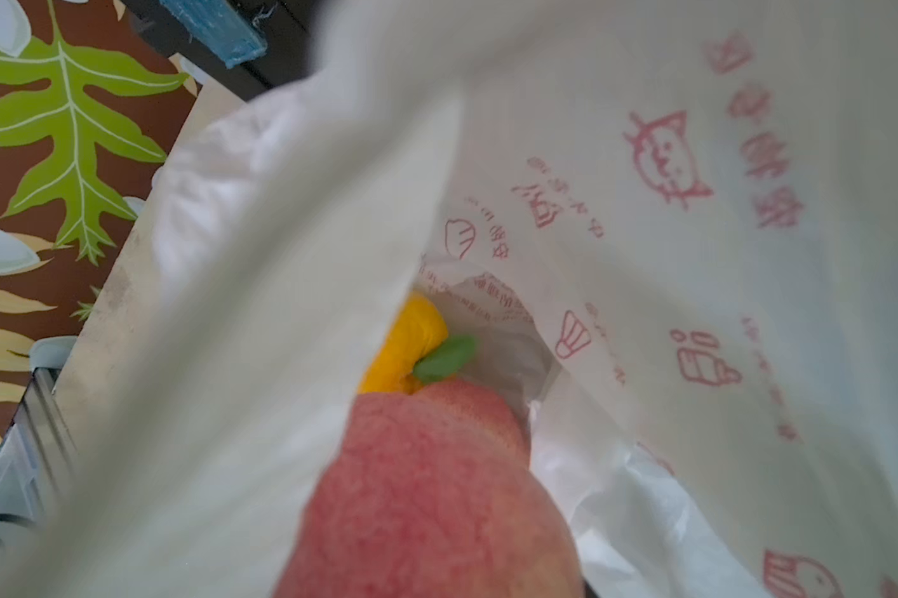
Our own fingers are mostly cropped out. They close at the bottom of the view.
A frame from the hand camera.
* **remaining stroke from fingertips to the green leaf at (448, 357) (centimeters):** 11.1
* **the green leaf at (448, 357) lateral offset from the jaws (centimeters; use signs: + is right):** 1.6
